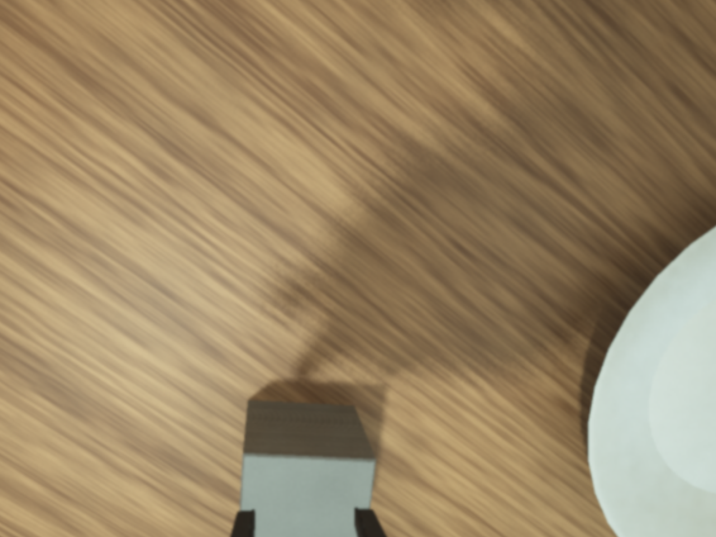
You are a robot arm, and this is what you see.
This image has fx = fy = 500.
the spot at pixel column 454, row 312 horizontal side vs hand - Right
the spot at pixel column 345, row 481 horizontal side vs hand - Right
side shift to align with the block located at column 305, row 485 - Right 0.002 metres
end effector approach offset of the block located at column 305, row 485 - 0.029 metres
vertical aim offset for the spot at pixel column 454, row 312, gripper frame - Up 0.043 metres
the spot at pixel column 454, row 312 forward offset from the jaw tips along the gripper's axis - 0.075 metres
